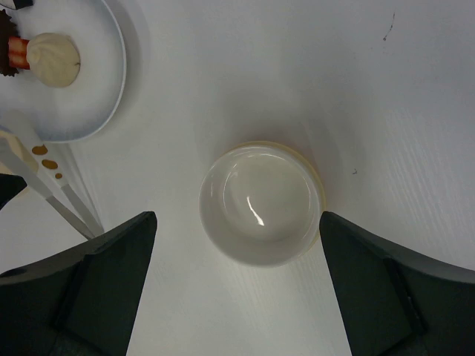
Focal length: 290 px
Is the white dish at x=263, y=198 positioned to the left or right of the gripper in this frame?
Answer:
Right
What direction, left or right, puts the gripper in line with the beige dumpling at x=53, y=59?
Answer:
Left
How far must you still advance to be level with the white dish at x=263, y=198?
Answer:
0.099 metres
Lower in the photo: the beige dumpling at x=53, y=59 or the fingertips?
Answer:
The fingertips
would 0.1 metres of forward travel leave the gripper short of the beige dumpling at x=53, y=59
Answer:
Yes
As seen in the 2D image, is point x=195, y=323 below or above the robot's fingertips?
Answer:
Below
